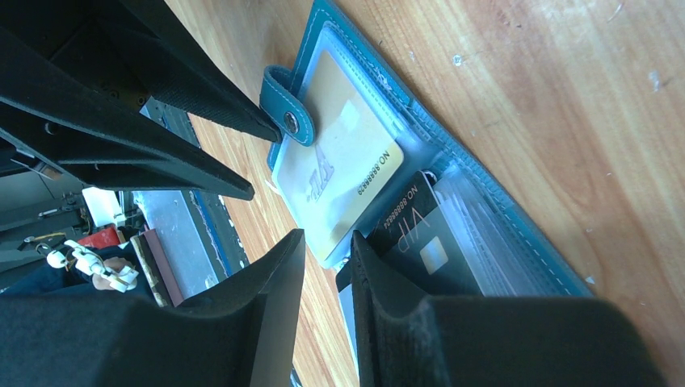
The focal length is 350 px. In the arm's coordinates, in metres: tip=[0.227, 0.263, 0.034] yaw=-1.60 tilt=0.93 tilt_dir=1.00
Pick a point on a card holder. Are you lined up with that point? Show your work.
Card holder: at (296, 94)
Spot straight below the gripper: (337, 231)
Gap right in the image ≈ -0.030 m
Gap up in the image ≈ 0.054 m
Image right, in the arm's axes = (cos(yaw), sin(yaw)) = (cos(-1.60), sin(-1.60)) = (-0.029, -1.000)
Image up, in the arm's axes = (-sin(yaw), cos(yaw)) = (1.000, -0.029)
Move = gap right × image right + gap up × image up = -0.030 × (-0.029, -1.000) + 0.054 × (1.000, -0.029) = (0.055, 0.028) m
Goal = tip + move = (0.227, 0.263) + (0.055, 0.028) = (0.282, 0.291) m
Length of the move = √(0.055² + 0.028²) = 0.062 m
Lined up (within 0.02 m)? 0.062 ≥ 0.02, so no
